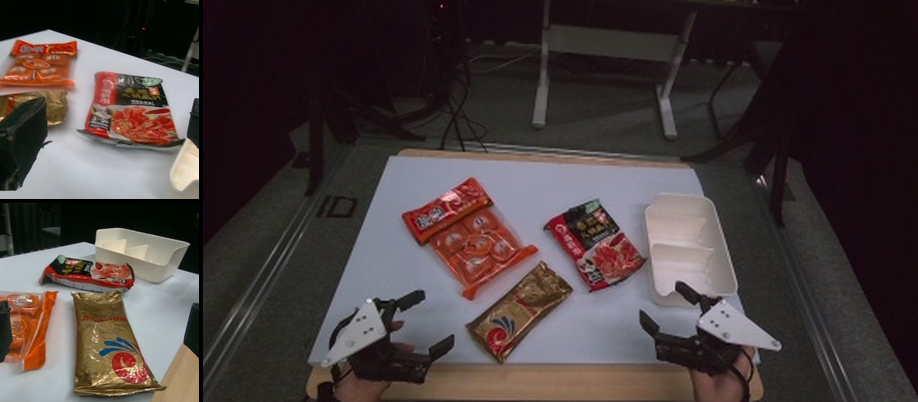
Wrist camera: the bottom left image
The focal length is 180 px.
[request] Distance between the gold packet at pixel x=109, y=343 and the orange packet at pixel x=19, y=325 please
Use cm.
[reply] The segment joining the gold packet at pixel x=109, y=343 and the orange packet at pixel x=19, y=325 has a length of 12.1 cm.
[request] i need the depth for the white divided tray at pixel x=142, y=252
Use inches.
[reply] The white divided tray at pixel x=142, y=252 sits 22.2 in from the camera.
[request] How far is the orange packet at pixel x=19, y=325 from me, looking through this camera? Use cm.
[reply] The camera is separated from the orange packet at pixel x=19, y=325 by 23.5 cm.
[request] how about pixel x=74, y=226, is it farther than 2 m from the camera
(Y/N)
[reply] N.
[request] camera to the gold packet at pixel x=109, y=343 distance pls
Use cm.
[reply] The gold packet at pixel x=109, y=343 has a depth from the camera of 22.6 cm.
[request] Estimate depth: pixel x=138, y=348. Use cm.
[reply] The camera sees pixel x=138, y=348 at a depth of 23.1 cm.
